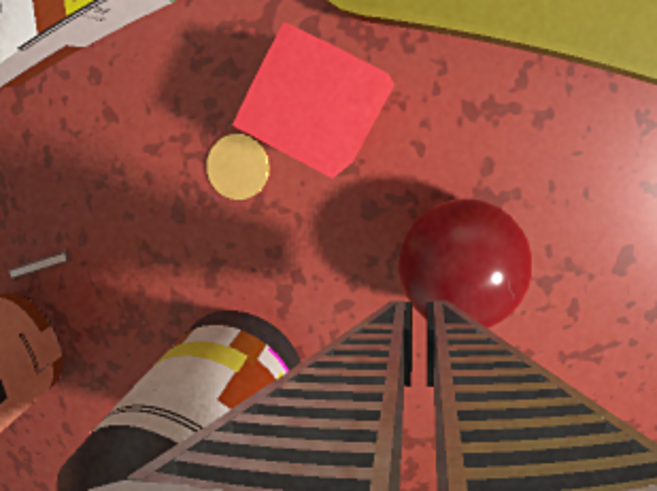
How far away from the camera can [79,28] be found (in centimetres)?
15.4

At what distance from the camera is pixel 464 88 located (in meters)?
0.156

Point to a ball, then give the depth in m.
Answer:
(466, 260), 0.130 m

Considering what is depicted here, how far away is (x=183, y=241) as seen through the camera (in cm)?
18.9

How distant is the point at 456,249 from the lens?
0.132 metres

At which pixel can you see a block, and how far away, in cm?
(313, 100), 12.3 cm

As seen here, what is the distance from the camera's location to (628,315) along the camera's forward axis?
16.7 centimetres

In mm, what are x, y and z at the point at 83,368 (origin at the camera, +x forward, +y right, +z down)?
(218, -122, 60)

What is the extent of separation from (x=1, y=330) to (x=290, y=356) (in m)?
0.130

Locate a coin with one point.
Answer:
[239, 166]

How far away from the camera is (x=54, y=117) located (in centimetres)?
18.6

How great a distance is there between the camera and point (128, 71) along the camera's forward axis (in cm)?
17.5

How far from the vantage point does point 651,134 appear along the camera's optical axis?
14.7 cm

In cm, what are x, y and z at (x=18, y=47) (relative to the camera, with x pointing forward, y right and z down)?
(14.6, -11.7, -6.9)
